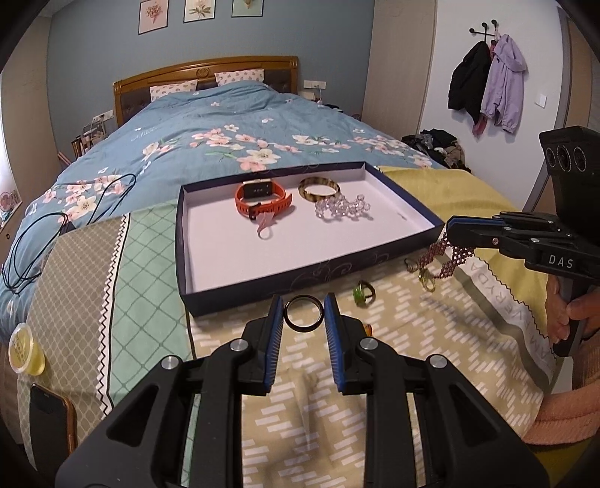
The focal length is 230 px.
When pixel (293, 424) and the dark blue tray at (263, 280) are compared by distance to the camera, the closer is pixel (293, 424).
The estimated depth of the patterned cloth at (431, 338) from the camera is 17.0 cm.
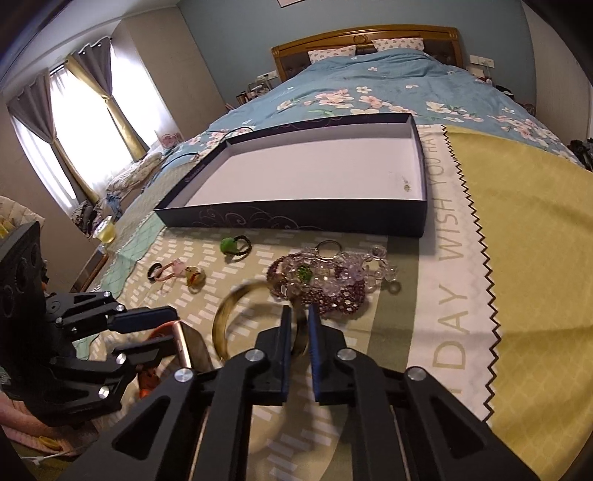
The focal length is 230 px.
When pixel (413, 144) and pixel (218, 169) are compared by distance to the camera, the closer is pixel (413, 144).
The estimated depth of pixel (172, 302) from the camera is 17.7 cm.
